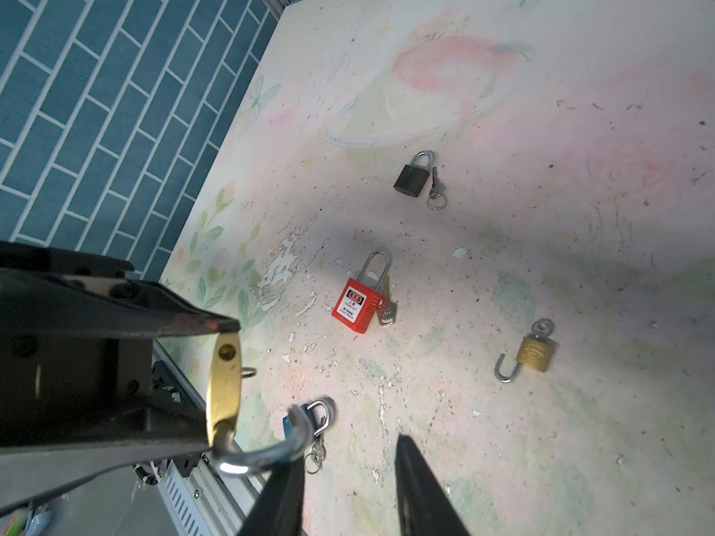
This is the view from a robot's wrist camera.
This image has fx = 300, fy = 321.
If this image were rotated a full 360 degrees, on which side of the brass padlock at (x=534, y=351) would the red padlock at (x=357, y=304) be, right or left?
Left.
From the camera's perspective, is 'to the right of the red padlock at (x=357, y=304)' a wrong description of where the brass padlock at (x=534, y=351) is?
No.
